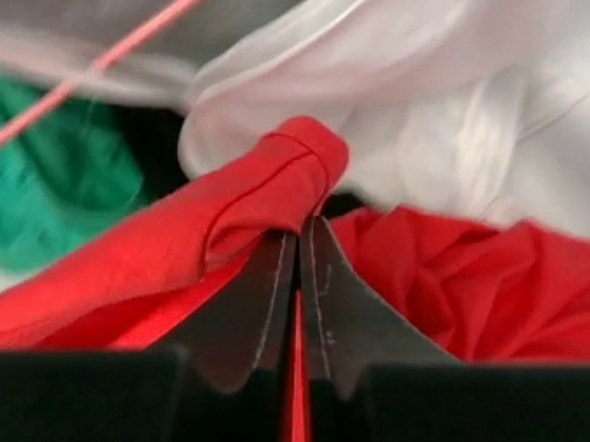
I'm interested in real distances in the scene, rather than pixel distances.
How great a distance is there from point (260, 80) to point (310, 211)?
0.500 feet

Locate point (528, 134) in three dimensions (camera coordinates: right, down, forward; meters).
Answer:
(0.165, -0.061, 0.473)

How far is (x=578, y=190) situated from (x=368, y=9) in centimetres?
24.2

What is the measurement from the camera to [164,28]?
26.4cm

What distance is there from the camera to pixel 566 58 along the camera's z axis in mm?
488

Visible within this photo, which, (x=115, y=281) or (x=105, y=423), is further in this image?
(x=115, y=281)

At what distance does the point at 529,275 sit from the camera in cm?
39.9

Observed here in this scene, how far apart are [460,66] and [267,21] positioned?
4.97 inches

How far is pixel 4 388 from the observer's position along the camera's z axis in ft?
0.113

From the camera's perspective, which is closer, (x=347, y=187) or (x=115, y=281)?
(x=115, y=281)

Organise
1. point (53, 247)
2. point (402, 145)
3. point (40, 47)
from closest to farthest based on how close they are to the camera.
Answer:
point (40, 47) → point (402, 145) → point (53, 247)

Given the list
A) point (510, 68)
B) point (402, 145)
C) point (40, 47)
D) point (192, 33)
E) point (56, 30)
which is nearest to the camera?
point (40, 47)

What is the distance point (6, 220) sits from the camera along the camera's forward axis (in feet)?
1.760

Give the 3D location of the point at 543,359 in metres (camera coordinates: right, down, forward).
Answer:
(0.139, 0.077, 0.386)

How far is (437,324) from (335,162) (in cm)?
23.1

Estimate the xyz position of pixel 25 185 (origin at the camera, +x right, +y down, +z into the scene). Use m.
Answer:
(-0.209, -0.028, 0.526)

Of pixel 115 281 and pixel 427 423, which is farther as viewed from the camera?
pixel 115 281

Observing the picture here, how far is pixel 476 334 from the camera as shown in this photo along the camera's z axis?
1.205 ft

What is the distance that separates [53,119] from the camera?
0.374 m

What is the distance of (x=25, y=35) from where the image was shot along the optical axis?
202 mm

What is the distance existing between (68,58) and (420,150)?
0.253m

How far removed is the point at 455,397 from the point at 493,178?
40.5 centimetres

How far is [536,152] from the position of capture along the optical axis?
0.468m
